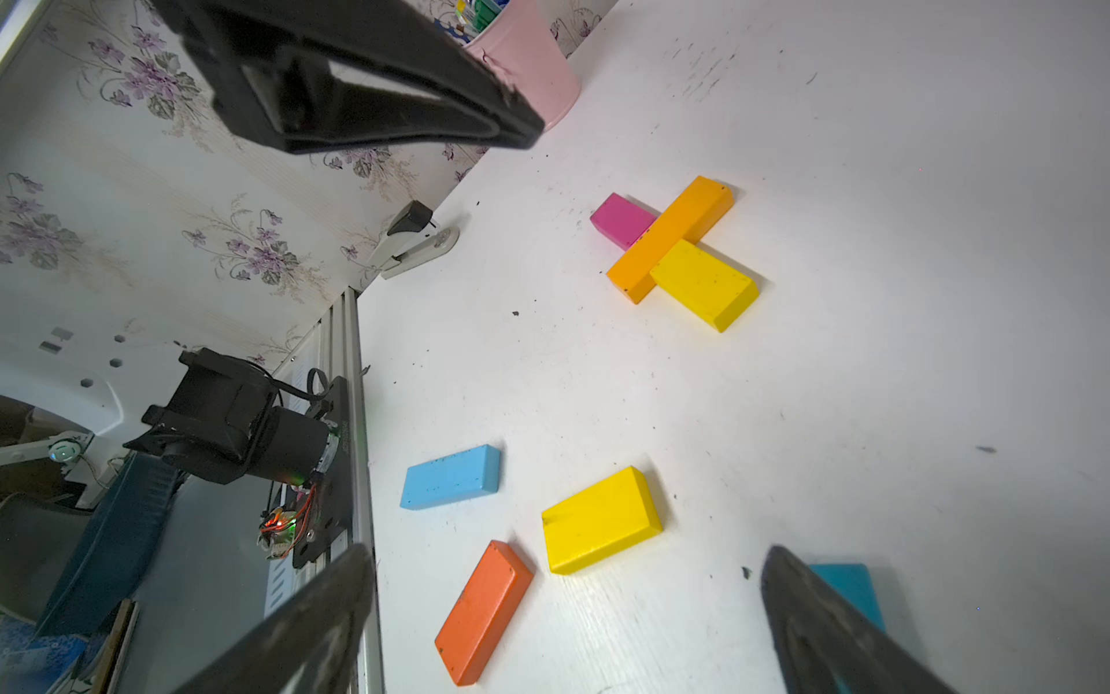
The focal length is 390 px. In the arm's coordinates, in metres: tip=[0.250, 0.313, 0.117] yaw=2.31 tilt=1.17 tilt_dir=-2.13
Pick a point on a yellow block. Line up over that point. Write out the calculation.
Yellow block: at (607, 519)
Where the gripper would land: (699, 603)
Offset right in the image ≈ -0.036 m
Offset up in the image ≈ 0.034 m
Image right, in the arm's axes = (cos(yaw), sin(yaw)) = (cos(2.31), sin(2.31)) = (-0.674, 0.739)
Image up, in the arm's axes = (-sin(yaw), cos(yaw)) = (-0.739, -0.674)
Move = offset right * image right + offset up * image up = -0.036 * (-0.674, 0.739) + 0.034 * (-0.739, -0.674) = (-0.001, -0.050) m
Target = tip + move = (0.250, 0.313) + (-0.001, -0.050) = (0.249, 0.263) m
Length of the move = sqrt((-0.001)^2 + (-0.050)^2) = 0.050 m
Lined up before the move (within 0.02 m)? 0.050 >= 0.02, so no
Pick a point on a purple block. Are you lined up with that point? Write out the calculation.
Purple block: at (622, 220)
Where the gripper would land: (699, 603)
Offset right in the image ≈ -0.005 m
Offset up in the image ≈ 0.229 m
Image right, in the arm's axes = (cos(yaw), sin(yaw)) = (cos(2.31), sin(2.31)) = (-0.674, 0.739)
Image up, in the arm's axes = (-sin(yaw), cos(yaw)) = (-0.739, -0.674)
Move = offset right * image right + offset up * image up = -0.005 * (-0.674, 0.739) + 0.229 * (-0.739, -0.674) = (-0.166, -0.158) m
Target = tip + move = (0.250, 0.313) + (-0.166, -0.158) = (0.084, 0.155) m
Length of the move = sqrt((-0.166)^2 + (-0.158)^2) = 0.229 m
Lined up (within 0.02 m)? 0.229 >= 0.02, so no
